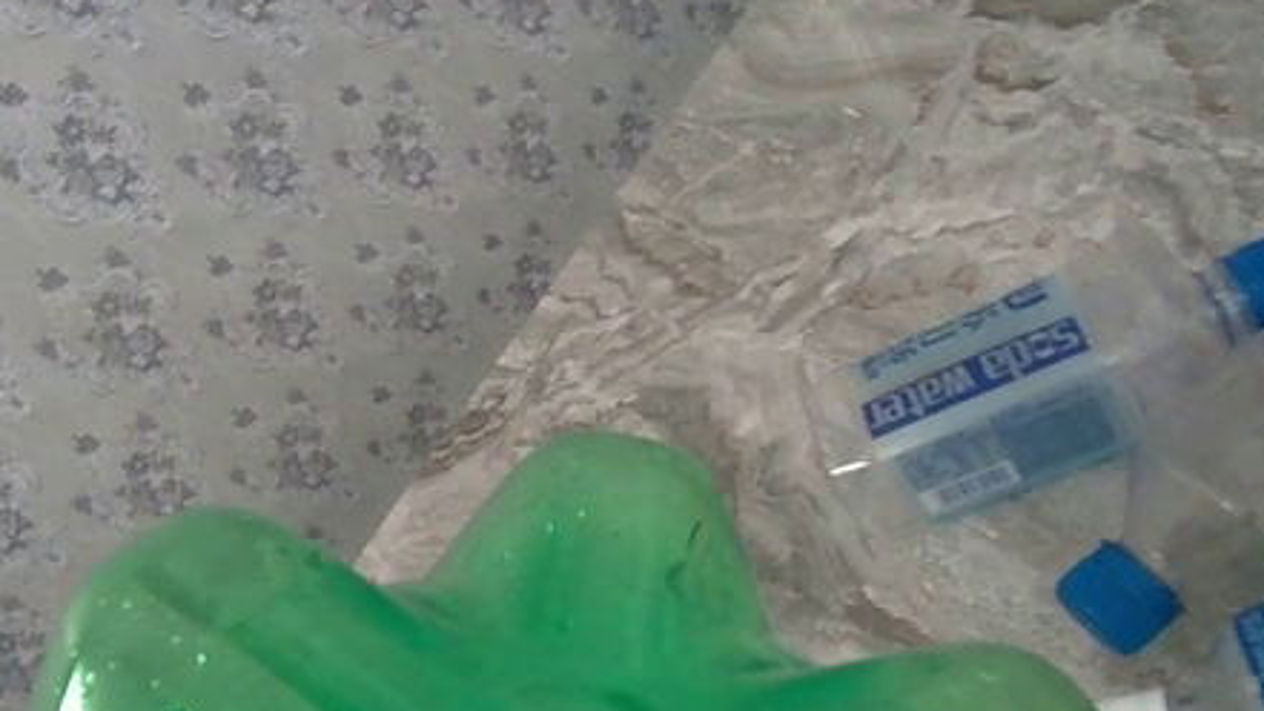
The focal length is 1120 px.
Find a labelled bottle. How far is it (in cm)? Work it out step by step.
Pixel: (1024, 391)
Edges: (1023, 288), (1109, 457)
Span in the image = √((1109 - 1023)² + (457 - 288)²) = 190 px
Physical span ≈ 6.4 cm
Depth = focal length · physical span / span in the image = 1120 · 6.4 / 190 = 37.7 cm
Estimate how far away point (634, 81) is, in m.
0.713
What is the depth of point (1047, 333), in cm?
37.2
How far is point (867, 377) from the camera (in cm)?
40.8
